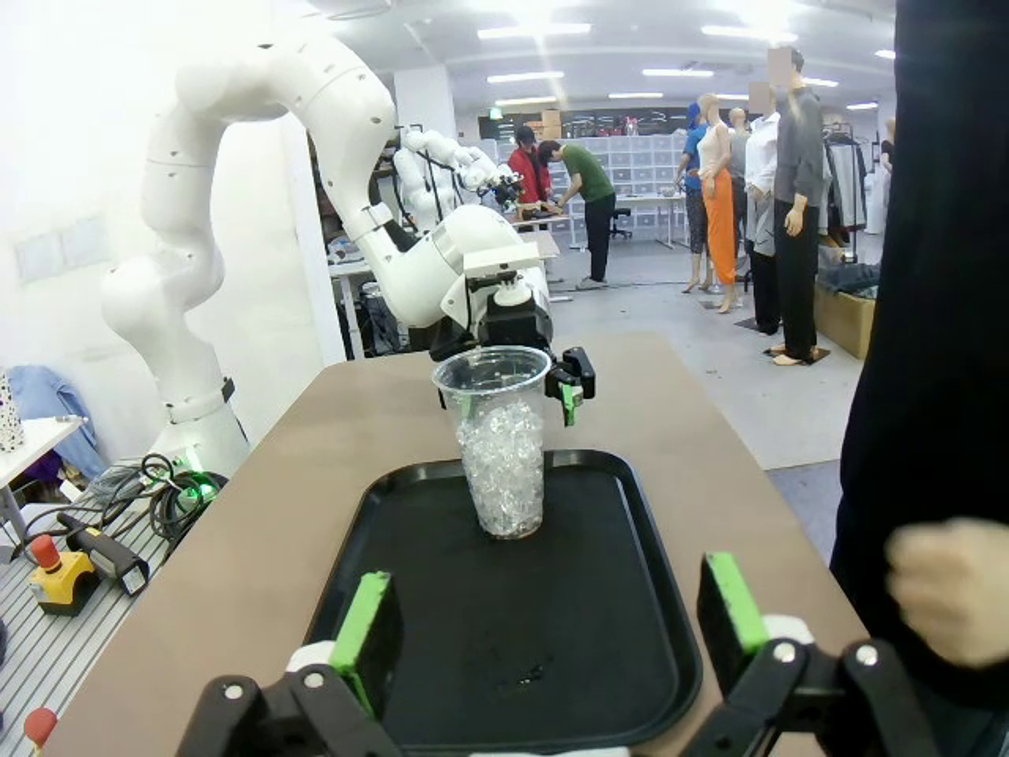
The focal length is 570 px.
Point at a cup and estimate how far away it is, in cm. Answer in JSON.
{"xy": [502, 434], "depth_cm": 42.2}
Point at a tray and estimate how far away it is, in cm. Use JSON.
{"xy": [631, 633], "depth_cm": 33.9}
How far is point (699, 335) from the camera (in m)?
3.76
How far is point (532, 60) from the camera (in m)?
5.31
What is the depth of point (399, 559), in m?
0.45
